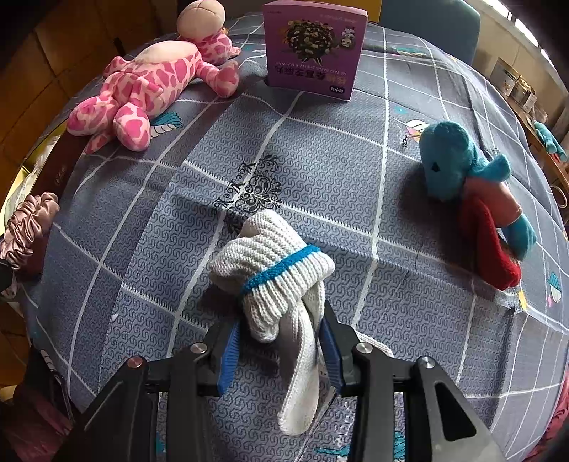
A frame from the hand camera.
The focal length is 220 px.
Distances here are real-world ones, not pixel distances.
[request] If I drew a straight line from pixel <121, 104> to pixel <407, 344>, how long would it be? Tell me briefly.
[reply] The Euclidean distance from pixel <121, 104> to pixel <407, 344> measures 342 millimeters.
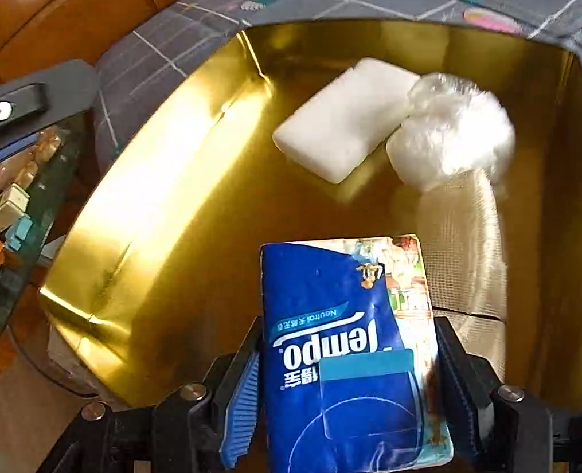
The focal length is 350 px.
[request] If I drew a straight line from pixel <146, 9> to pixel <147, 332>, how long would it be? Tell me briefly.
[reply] The Euclidean distance from pixel <146, 9> to pixel <147, 332> measures 754 millimeters.
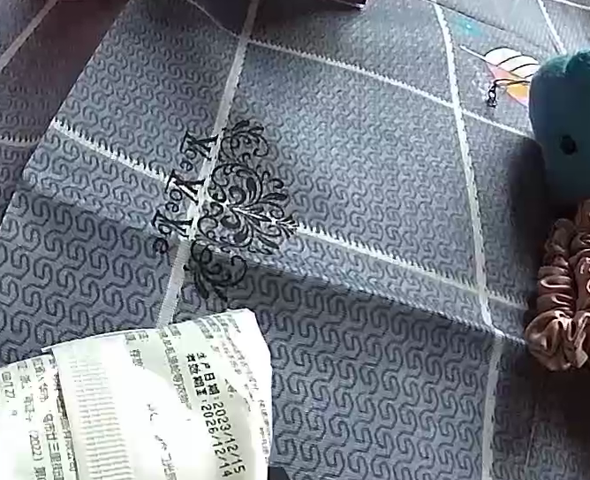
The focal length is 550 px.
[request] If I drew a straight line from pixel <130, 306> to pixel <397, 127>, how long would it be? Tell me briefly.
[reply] The Euclidean distance from pixel <130, 306> to pixel <397, 127> measures 142 millimeters.
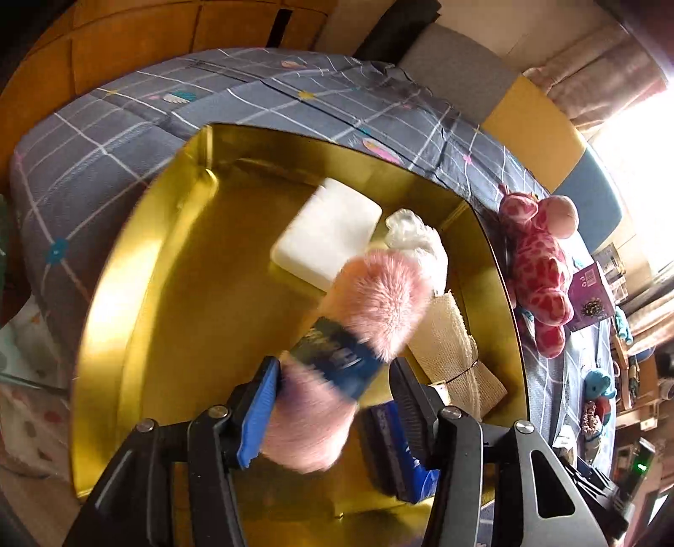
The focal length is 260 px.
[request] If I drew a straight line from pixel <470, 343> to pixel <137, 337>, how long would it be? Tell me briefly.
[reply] The Euclidean distance from pixel <470, 343> to pixel <137, 337> measures 231 millimeters.
